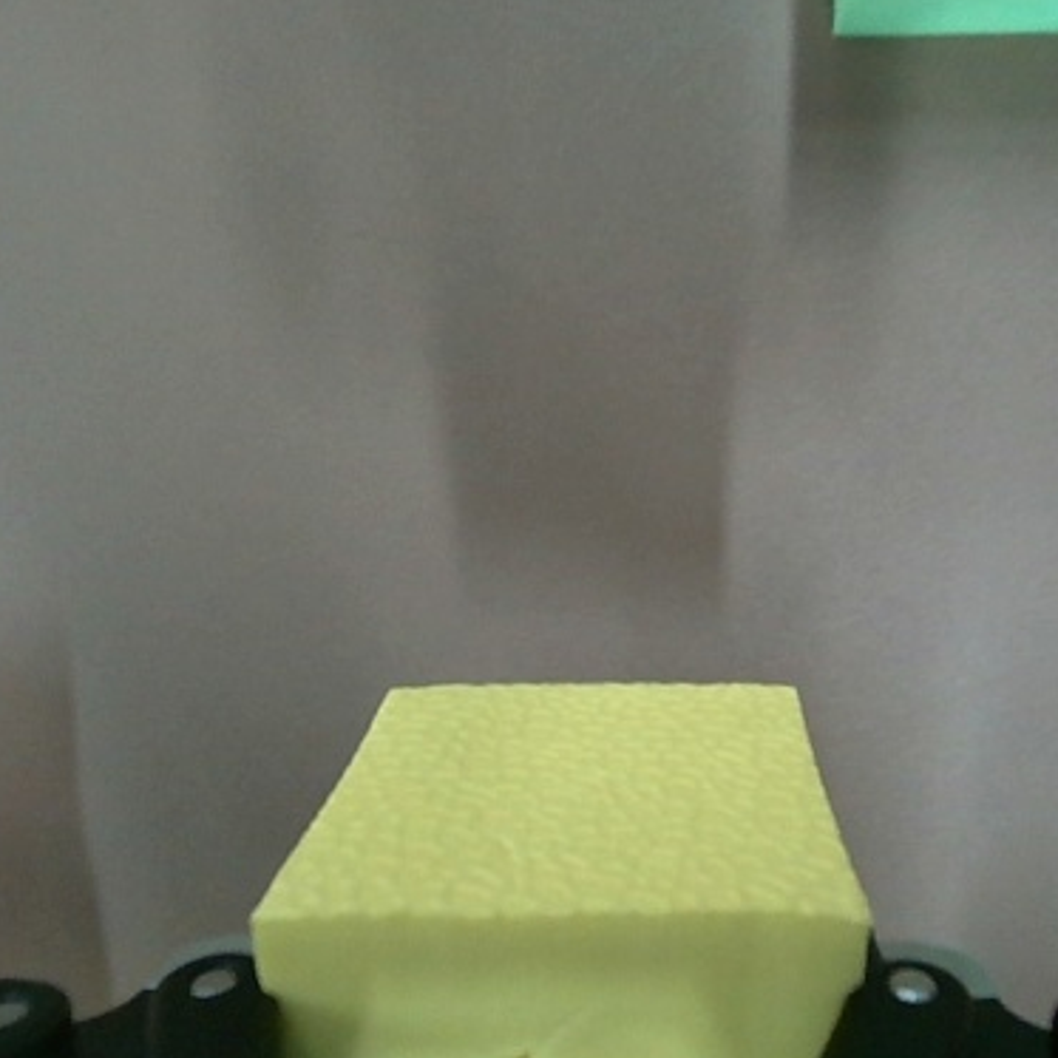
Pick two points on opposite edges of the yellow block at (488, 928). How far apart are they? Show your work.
Real size ≈ 6.1 cm
Edge pixels: (253, 928), (866, 928)
Size in the image = 866 − 253 = 613 px
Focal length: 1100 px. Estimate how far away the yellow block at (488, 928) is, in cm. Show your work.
Distance from the camera = focal length × real size ÷ size in the image = 1100 × 6.1 ÷ 613 = 10.9 cm
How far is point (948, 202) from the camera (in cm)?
23.6
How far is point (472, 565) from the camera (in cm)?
26.7
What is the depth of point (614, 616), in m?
0.267
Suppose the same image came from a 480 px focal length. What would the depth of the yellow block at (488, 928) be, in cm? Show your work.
Distance from the camera = focal length × real size ÷ size in the image = 480 × 6.1 ÷ 613 = 4.8 cm
